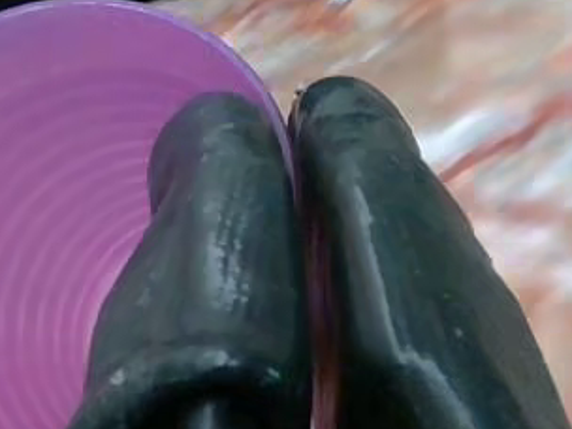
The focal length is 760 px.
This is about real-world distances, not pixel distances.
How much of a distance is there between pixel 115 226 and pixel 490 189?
270 millimetres

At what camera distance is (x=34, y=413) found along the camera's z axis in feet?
0.375

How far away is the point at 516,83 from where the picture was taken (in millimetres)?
462

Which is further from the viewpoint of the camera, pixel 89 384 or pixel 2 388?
pixel 2 388

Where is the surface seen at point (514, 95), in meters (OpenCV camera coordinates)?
(0.134, -0.070, 0.450)

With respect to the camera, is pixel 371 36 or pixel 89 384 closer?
pixel 89 384

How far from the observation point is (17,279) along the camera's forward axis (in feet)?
0.398

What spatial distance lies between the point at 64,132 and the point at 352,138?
5.7cm

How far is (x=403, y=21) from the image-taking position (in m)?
0.610

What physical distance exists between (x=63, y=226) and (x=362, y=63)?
449 millimetres

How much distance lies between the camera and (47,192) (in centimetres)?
12.2

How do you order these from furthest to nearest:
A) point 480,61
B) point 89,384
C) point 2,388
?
point 480,61 > point 2,388 > point 89,384

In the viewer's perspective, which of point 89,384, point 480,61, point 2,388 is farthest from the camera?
point 480,61

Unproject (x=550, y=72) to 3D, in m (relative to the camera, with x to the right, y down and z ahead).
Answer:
(0.160, -0.086, 0.464)

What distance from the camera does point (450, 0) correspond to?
0.631m

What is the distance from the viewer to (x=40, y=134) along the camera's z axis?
0.384 ft

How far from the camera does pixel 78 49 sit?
0.109 metres

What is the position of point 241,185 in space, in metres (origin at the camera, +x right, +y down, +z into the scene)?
(-0.004, -0.003, 0.070)

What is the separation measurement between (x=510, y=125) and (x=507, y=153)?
32 mm

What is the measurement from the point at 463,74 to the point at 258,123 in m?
0.433

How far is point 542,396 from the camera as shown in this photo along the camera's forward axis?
6.9cm
